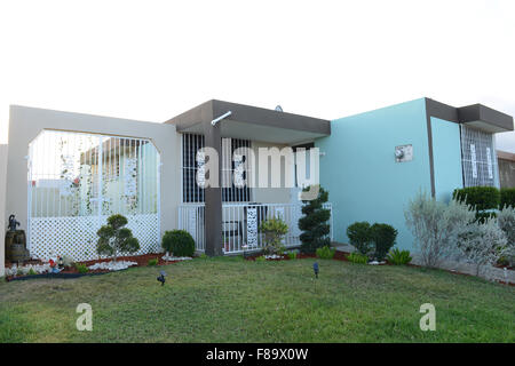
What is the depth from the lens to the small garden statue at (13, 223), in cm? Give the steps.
Edge pixels: (13, 213), (13, 231)
Physical size across the line of sight ≈ 36.9 cm
Size in the image = 231 - 213 = 18 px
Focal length ≈ 310 px
Depth = focal length × physical size / size in the image = 310 × 36.9 / 18 = 635.5 cm
